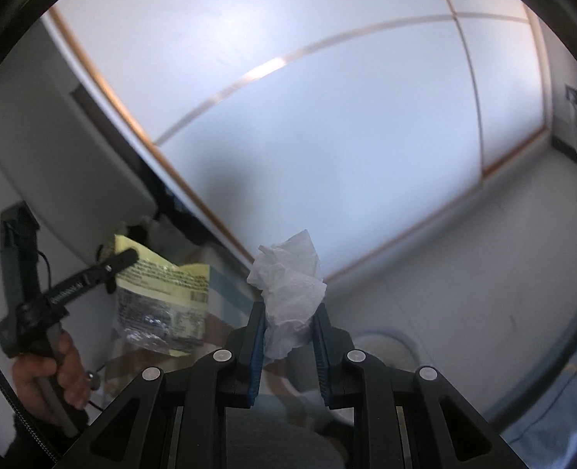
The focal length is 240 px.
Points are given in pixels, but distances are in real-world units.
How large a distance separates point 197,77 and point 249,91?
9.8 centimetres

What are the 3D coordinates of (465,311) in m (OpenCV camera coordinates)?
(0.495, 0.209, 0.505)

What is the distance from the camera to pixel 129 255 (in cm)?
20.9

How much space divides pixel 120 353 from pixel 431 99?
100.6cm

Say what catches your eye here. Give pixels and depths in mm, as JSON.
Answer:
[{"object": "bin", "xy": [384, 337], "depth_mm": 408}, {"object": "crumpled white tissue", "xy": [290, 289], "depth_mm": 118}]

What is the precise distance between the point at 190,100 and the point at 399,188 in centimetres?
51.1

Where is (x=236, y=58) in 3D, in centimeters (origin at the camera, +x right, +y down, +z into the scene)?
(-8.9, -30.3, 32.0)

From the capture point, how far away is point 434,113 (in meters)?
0.443

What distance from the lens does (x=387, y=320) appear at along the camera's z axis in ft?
2.046

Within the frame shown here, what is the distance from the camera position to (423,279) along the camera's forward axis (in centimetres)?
64.3

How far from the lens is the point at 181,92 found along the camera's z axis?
0.331m

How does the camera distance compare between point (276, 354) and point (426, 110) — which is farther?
point (426, 110)

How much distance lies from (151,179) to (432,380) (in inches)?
27.67

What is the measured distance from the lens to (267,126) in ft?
1.335

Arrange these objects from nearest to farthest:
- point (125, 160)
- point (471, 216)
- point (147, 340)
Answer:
1. point (147, 340)
2. point (471, 216)
3. point (125, 160)

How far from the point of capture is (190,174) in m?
0.425

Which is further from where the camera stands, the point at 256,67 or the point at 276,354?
the point at 256,67

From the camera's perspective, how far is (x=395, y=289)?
0.678 meters
